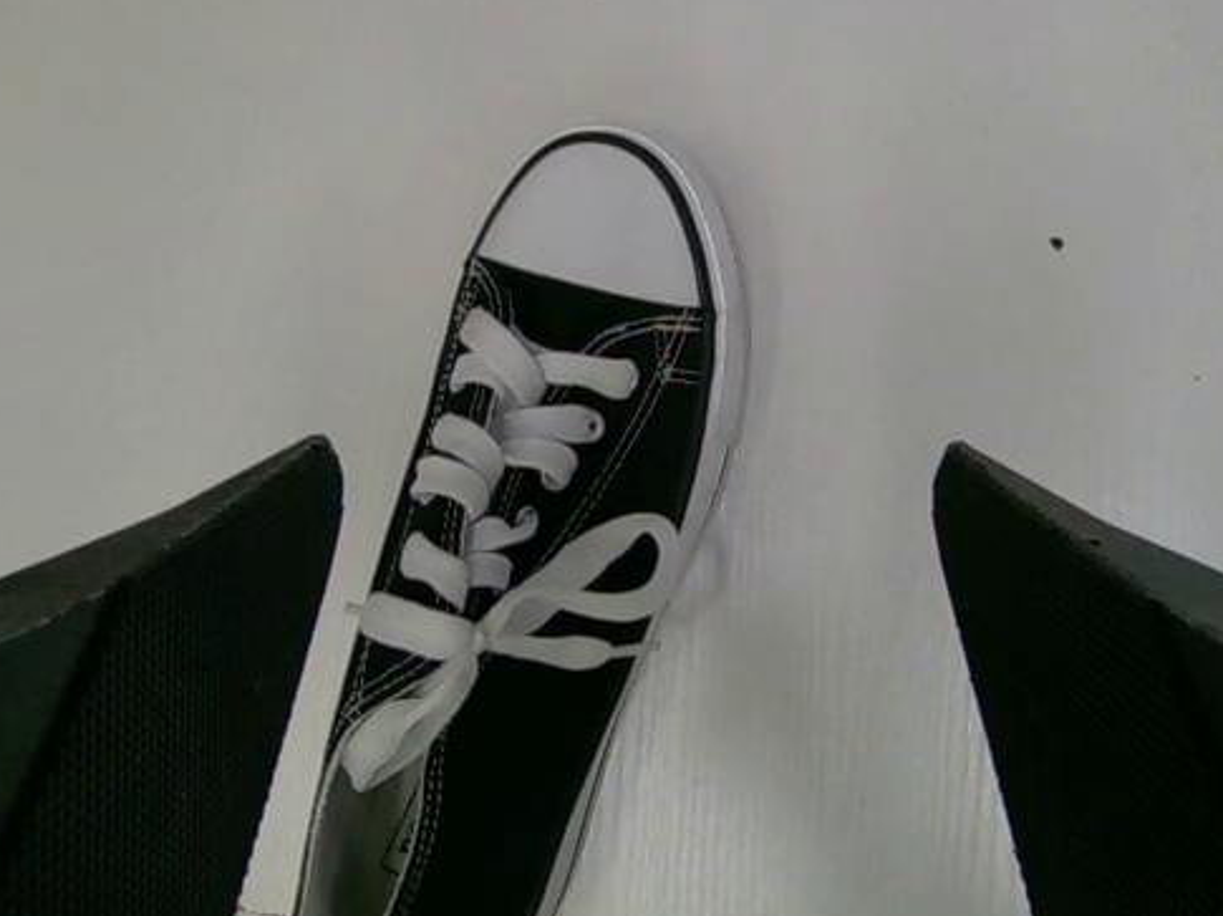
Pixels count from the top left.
1. Planning a pinch grasp on the white toe cap: how wide is it?
A. 55mm
B. 26mm
A
2. Find the depth of the white toe cap.
A. 137mm
B. 66mm
C. 32mm
D. 285mm
D
3. How far into the scene is the black sneaker, counting from the camera?
A. 132mm
B. 1093mm
C. 540mm
D. 267mm
D
